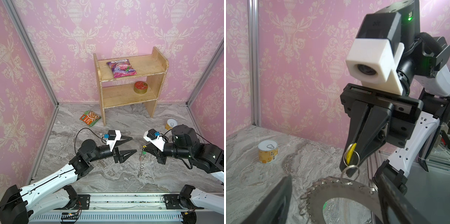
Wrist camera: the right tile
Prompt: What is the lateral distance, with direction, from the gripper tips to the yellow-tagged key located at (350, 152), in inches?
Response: right 0.8 inches

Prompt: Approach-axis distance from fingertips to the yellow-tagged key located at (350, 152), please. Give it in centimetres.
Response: 4.2 centimetres

